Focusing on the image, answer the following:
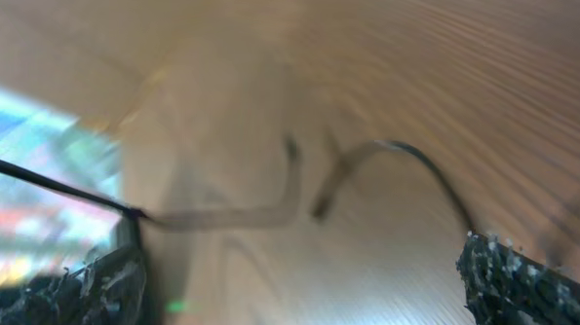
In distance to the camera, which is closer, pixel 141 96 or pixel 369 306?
pixel 369 306

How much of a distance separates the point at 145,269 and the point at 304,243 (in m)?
0.323

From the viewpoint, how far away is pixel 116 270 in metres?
0.081

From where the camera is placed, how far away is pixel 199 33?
716mm

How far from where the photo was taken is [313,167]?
344 millimetres

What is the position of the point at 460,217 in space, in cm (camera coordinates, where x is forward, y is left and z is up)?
(23.0, -12.5, -4.0)

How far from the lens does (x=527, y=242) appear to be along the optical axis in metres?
0.199

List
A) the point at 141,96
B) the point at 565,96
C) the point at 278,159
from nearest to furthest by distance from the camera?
the point at 565,96, the point at 278,159, the point at 141,96

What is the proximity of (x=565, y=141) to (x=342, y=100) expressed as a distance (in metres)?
0.198

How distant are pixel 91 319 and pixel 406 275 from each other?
0.221 m

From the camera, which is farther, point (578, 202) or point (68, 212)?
point (68, 212)

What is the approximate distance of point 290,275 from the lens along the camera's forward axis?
1.031 ft

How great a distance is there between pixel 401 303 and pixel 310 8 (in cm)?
39.8

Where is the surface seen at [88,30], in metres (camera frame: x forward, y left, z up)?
(0.700, 0.451, 0.295)

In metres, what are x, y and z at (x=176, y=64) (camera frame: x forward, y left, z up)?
(0.741, 0.266, 0.231)

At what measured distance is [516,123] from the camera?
0.227m

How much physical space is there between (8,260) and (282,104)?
107.5 cm

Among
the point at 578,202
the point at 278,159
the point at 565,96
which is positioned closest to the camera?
the point at 578,202

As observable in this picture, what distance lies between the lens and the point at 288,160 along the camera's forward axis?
374mm

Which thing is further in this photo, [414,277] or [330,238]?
[330,238]

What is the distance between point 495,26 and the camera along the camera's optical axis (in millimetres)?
261

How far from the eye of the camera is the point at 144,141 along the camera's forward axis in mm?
702

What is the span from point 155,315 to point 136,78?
595mm
